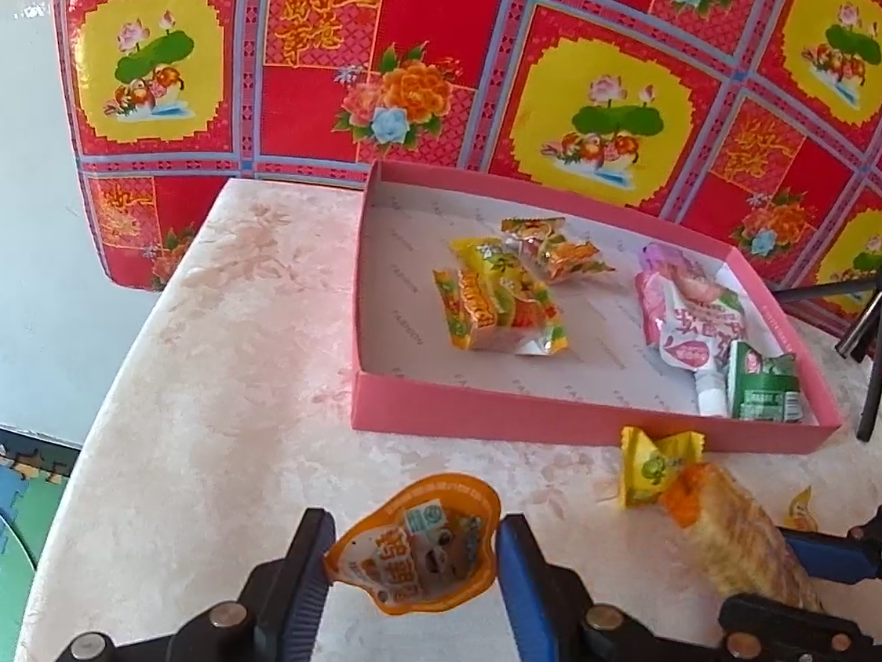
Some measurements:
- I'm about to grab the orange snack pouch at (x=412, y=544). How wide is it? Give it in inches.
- 1.5 in
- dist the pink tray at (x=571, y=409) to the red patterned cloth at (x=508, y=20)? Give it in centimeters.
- 21.4 cm
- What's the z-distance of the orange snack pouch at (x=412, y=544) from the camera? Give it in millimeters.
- 104 mm
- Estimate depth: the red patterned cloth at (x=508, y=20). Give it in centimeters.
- 19.9 cm
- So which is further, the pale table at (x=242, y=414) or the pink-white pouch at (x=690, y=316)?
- the pink-white pouch
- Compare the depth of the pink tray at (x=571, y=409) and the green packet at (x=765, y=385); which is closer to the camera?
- the pink tray
